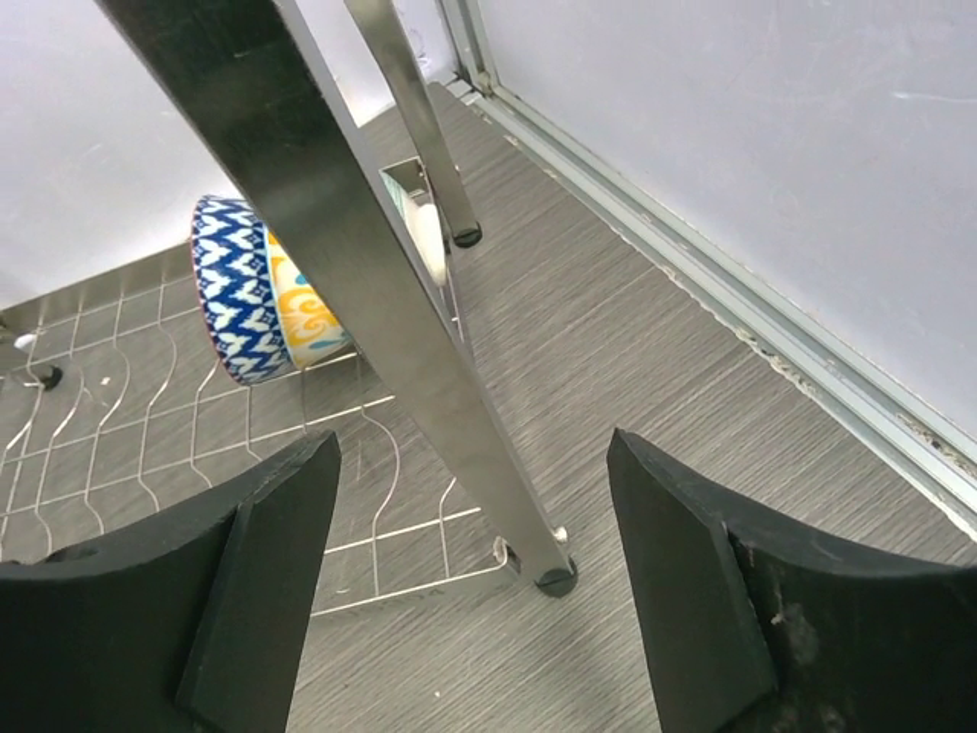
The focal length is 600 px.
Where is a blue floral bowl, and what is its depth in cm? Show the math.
Pixel: (232, 274)
Edge pixels: (219, 196), (254, 384)
Size in pixels = sqrt((254 - 219)^2 + (384 - 196)^2) = 191 px
True size ≈ 10.9 cm
Depth = focal length * true size / size in pixels = 600 * 10.9 / 191 = 34.2 cm
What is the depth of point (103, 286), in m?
0.502
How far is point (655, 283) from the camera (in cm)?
39.6
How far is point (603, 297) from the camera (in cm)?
40.1
